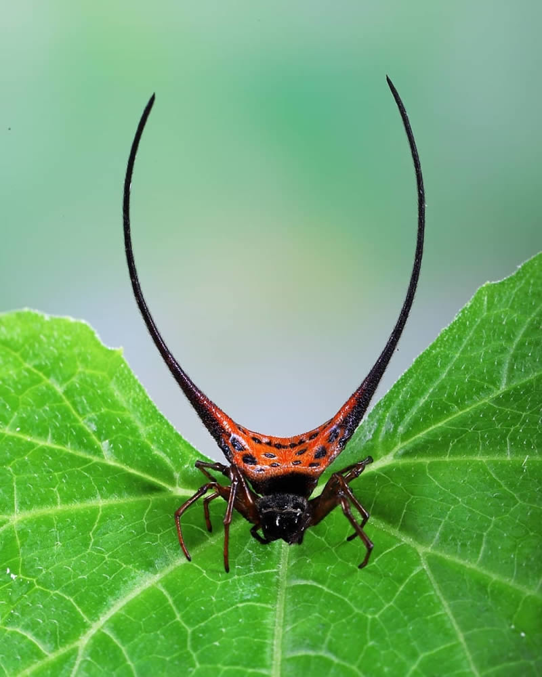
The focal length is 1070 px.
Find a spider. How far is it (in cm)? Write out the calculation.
Location: (265, 456)
Edge pixels: (278, 537), (387, 77)
Apparent size = sqrt((387 - 278)**2 + (537 - 77)**2) = 473 px
True size ~ 3.1 cm
Distance from the camera = focal length * true size / apparent size = 1070 * 3.1 / 473 = 7.0 cm
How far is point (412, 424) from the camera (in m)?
0.074
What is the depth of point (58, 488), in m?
0.073
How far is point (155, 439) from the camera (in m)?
0.075
